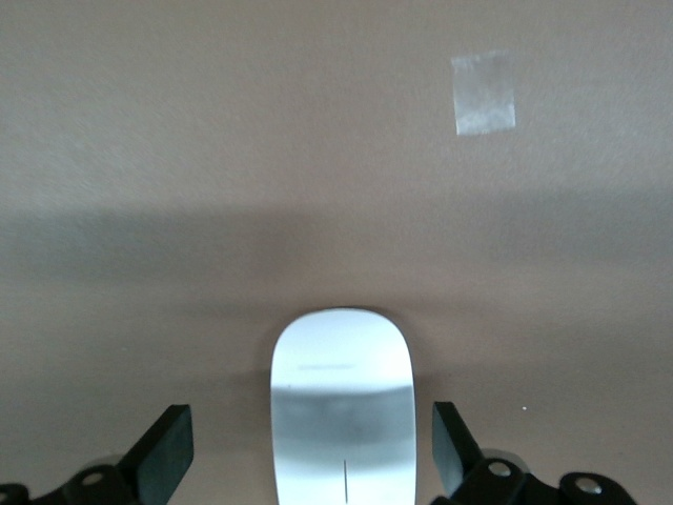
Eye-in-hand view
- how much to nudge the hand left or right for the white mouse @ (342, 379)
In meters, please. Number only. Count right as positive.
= 0.011
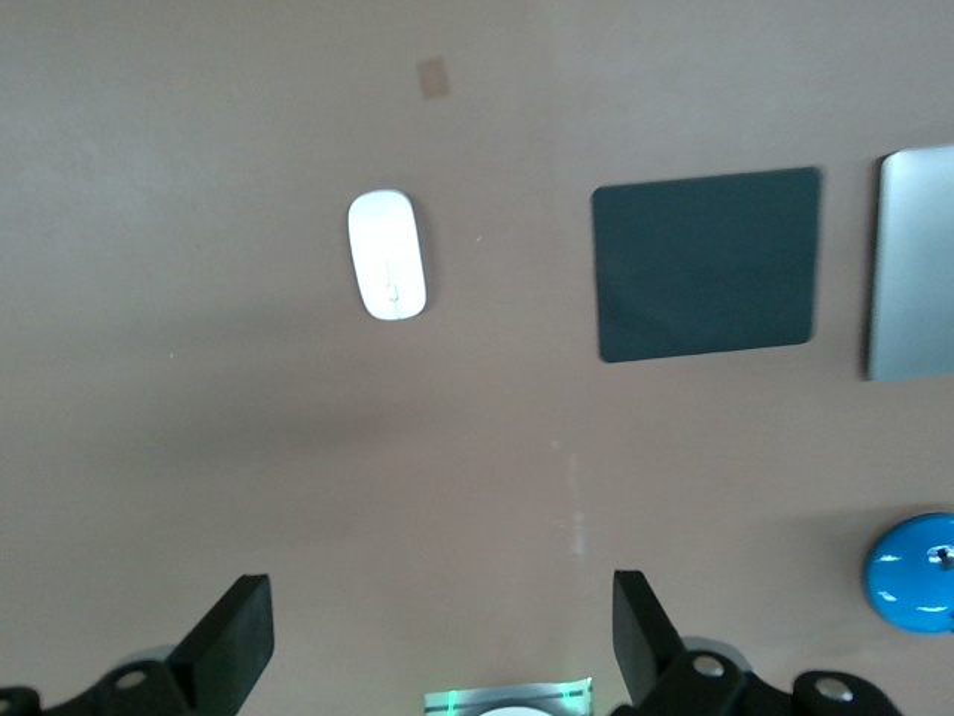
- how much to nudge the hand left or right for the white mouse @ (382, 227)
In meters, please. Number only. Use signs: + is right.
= -0.077
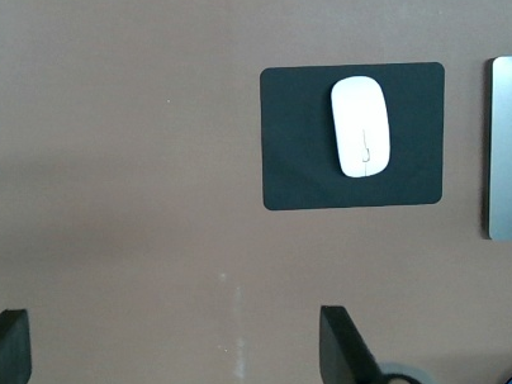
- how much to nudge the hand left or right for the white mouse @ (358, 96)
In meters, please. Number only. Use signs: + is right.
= 0.173
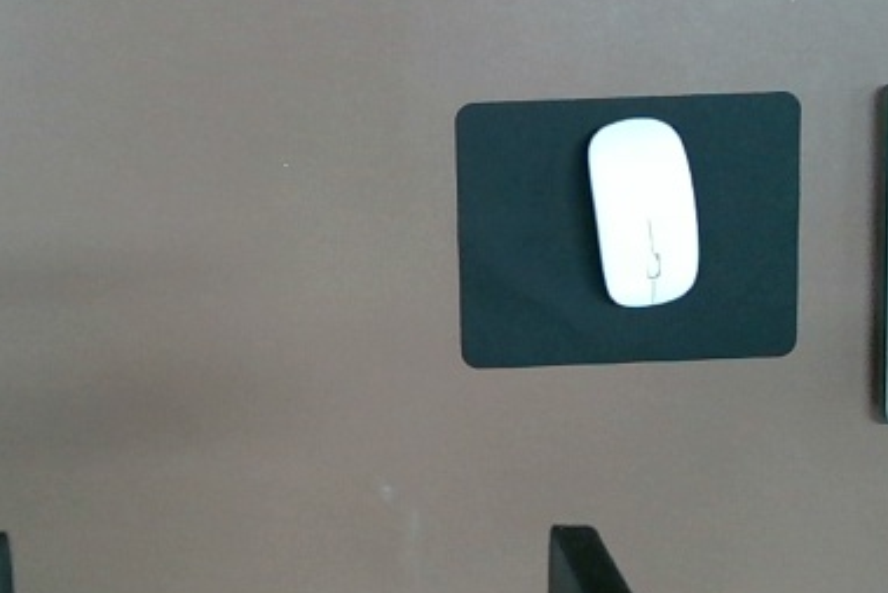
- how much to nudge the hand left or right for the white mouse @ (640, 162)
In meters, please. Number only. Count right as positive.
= 0.184
